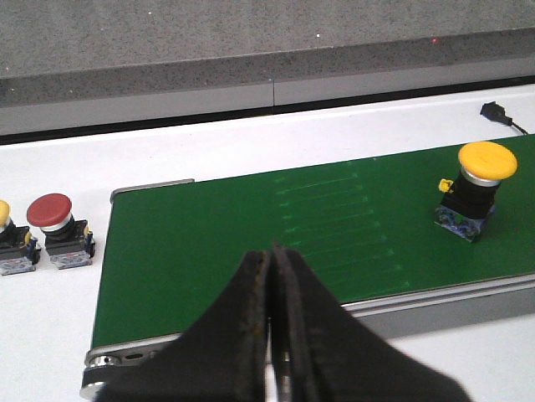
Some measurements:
(1) Which way, left or right, should the view swing so the shot moves off the red button at column 48, row 209 and onto the yellow button at column 489, row 161?
Solution: Right
(2) Does the yellow button at column 489, row 161 appear somewhere other than left of the photo's centre?
Solution: Yes
(3) Placing a thin print of this photo face down on a lightbox and looking down through the paper, which side would the red button at column 48, row 209 appear on: left or right?
Solution: Right
